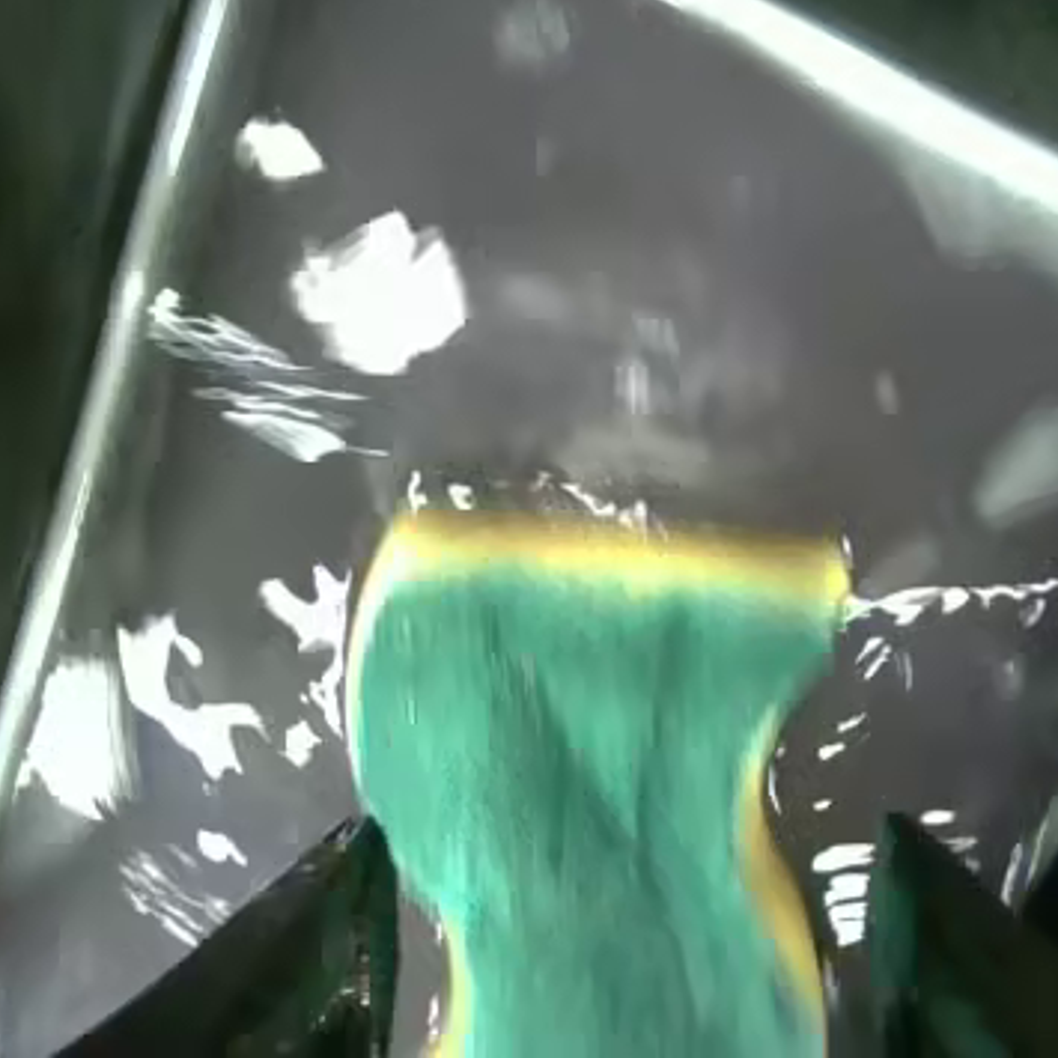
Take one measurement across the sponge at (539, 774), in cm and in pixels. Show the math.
Real span ≈ 5.9 cm
Opposite edges: (353, 765), (763, 787)
Apparent span = √((763 - 353)² + (787 - 765)²) = 411 px
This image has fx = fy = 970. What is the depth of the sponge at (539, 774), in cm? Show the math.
Distance = focal length · real span / apparent span = 970 · 5.9 / 411 = 13.9 cm
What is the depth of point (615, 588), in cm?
13.8
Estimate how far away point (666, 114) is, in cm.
12.8
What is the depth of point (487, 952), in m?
0.137
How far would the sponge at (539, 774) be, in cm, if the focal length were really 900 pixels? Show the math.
Distance = focal length · real span / apparent span = 900 · 5.9 / 411 = 12.9 cm
